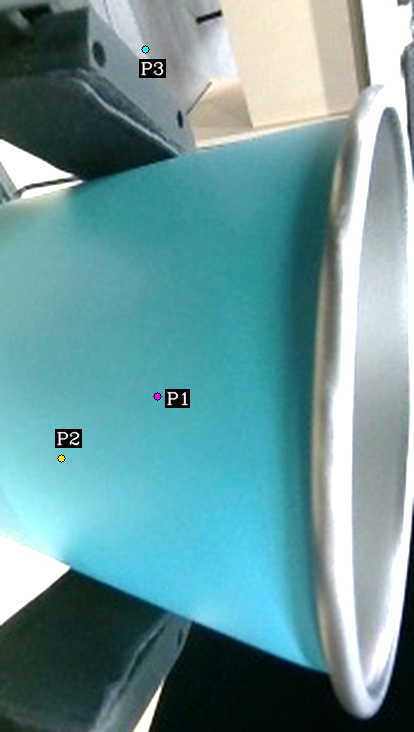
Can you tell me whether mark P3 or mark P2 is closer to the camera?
Mark P2

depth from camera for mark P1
54 millimetres

